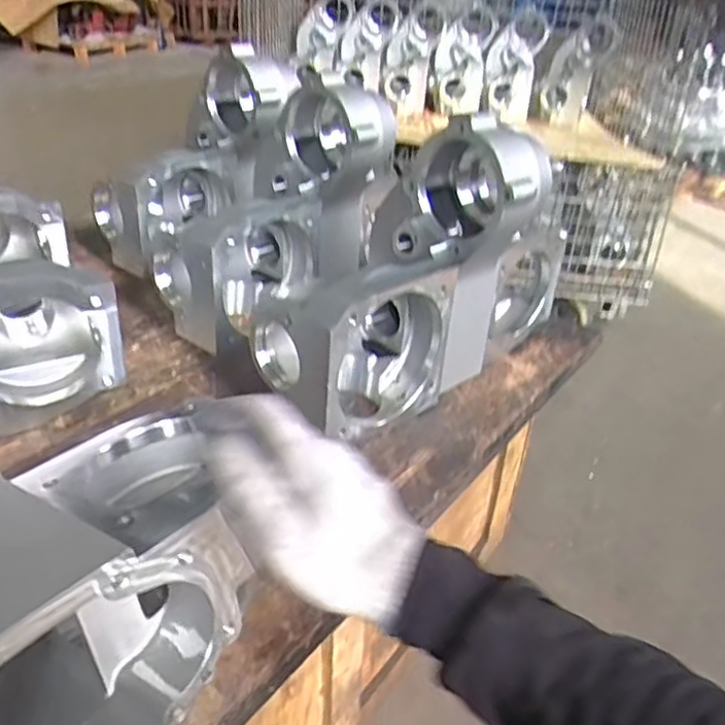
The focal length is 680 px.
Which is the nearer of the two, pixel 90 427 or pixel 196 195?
pixel 90 427

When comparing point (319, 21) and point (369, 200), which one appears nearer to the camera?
point (369, 200)

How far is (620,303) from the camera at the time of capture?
2046 millimetres

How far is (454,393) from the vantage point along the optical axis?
88.3cm

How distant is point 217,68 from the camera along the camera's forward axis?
1122 mm

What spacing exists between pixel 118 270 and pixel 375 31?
6.505 feet

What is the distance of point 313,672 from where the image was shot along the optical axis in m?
0.84

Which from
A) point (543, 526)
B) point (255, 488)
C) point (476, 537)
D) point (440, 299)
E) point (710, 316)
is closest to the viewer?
point (255, 488)

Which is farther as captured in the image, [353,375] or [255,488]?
[353,375]

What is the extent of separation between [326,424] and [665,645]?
0.92m

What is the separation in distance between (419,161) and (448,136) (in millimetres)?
50

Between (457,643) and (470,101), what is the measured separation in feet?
8.06

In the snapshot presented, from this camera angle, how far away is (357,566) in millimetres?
339

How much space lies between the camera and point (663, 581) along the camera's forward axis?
1.38m

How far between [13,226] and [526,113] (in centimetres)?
202.0

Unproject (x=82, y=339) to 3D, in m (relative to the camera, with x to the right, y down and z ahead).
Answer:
(-0.350, -0.029, 0.846)

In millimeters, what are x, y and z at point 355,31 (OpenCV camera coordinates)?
(-26, -1298, 2647)

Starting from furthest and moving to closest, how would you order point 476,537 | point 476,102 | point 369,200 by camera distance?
point 476,102 > point 476,537 > point 369,200

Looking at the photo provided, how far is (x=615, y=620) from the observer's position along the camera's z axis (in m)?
1.29

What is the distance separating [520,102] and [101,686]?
2.58m

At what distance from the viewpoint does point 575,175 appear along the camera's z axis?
2044mm

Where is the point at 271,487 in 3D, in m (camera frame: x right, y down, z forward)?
(-0.047, 0.065, 0.352)

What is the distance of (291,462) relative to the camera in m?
0.36
